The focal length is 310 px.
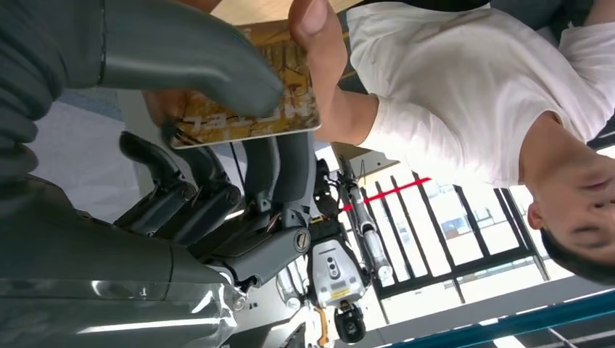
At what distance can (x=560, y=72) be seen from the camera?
551 millimetres

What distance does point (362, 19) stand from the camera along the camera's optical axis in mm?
651

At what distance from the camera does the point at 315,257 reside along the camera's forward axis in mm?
1860

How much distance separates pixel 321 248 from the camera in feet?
6.09

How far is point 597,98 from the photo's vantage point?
55.7 cm

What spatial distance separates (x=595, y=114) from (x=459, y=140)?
251 millimetres

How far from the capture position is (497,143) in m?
0.56

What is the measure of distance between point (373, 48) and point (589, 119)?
0.42m

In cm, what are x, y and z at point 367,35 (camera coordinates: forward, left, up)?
(65.7, -12.9, 30.1)

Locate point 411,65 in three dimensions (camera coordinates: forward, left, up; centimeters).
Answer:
(62.1, -21.0, 22.5)

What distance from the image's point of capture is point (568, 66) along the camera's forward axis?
0.56 m

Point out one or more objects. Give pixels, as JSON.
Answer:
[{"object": "gold printed card", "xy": [296, 100]}]

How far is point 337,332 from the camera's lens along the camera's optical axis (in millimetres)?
1904
